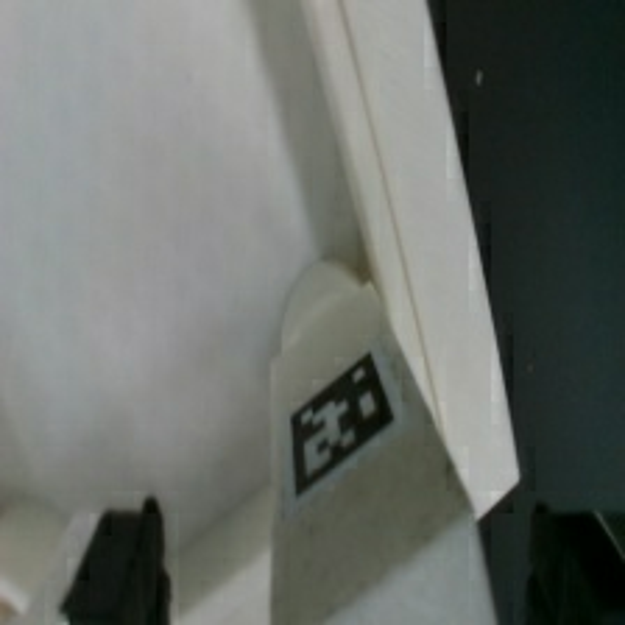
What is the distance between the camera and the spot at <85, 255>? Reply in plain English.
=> I'd estimate 0.141 m.
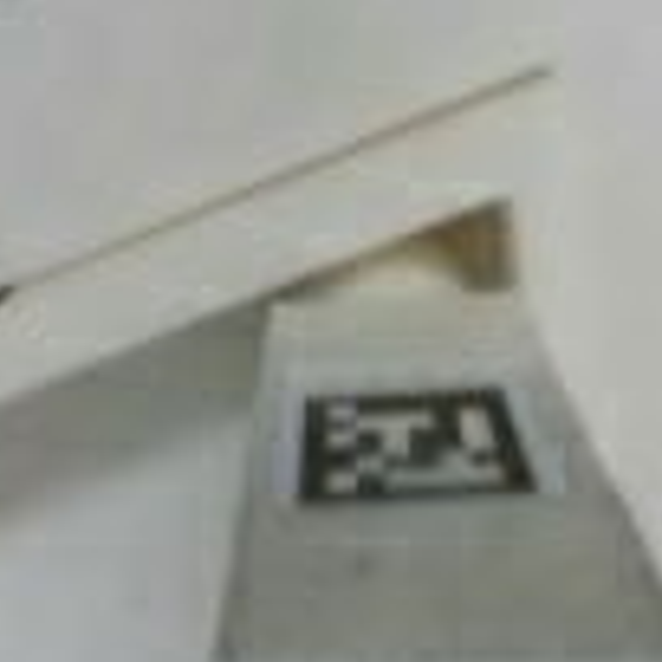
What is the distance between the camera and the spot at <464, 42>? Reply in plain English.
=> I'd estimate 0.120 m.
